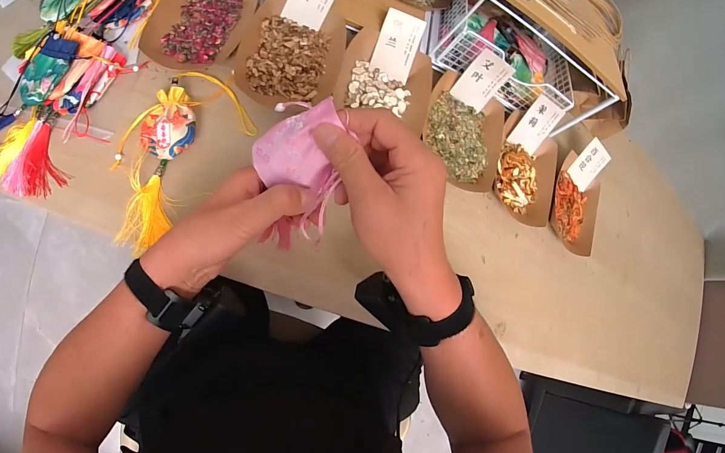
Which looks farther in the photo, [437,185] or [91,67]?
[91,67]

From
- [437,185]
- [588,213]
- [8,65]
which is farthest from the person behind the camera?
[588,213]

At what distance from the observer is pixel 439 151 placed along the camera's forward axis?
18.59 inches

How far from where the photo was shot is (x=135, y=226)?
34.1cm

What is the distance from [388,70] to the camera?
1.575 ft

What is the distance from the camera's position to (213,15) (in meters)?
0.401

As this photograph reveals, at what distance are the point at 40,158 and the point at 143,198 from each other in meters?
0.146

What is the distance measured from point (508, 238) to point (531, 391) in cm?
99.2

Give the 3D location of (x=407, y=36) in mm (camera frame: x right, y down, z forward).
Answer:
(71, -262, 469)

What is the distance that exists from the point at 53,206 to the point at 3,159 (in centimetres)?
10.0

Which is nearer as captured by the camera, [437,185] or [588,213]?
[437,185]

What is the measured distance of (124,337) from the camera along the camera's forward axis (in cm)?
24.5

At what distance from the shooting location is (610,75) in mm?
400

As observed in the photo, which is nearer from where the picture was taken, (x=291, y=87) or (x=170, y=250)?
(x=170, y=250)

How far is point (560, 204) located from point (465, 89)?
0.247 m

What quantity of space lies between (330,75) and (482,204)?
0.269 metres

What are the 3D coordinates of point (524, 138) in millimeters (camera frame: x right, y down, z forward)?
(260, -141, 543)

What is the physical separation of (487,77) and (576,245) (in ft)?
1.008

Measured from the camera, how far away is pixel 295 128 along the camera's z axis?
0.268 metres

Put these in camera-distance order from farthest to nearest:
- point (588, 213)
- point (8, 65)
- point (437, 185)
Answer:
1. point (588, 213)
2. point (8, 65)
3. point (437, 185)

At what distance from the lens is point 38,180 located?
303 mm

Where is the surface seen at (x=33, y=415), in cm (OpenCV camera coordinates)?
(-29.0, 17.0, 20.3)

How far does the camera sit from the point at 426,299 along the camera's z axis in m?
0.278
